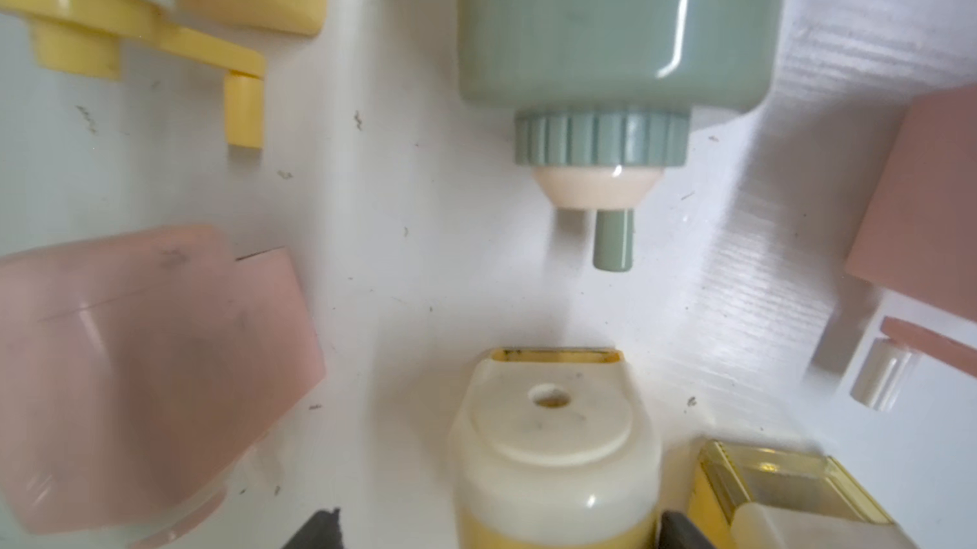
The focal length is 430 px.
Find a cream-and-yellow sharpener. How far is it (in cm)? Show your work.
Pixel: (555, 448)
Opposite edges: (457, 513), (656, 513)
Span in pixels = 656 - 457 = 199 px
Real span ≈ 4.0 cm
Depth = focal length · real span / span in pixels = 430 · 4.0 / 199 = 8.6 cm
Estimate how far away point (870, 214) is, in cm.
12.6
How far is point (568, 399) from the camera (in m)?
0.097
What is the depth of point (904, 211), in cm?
11.5
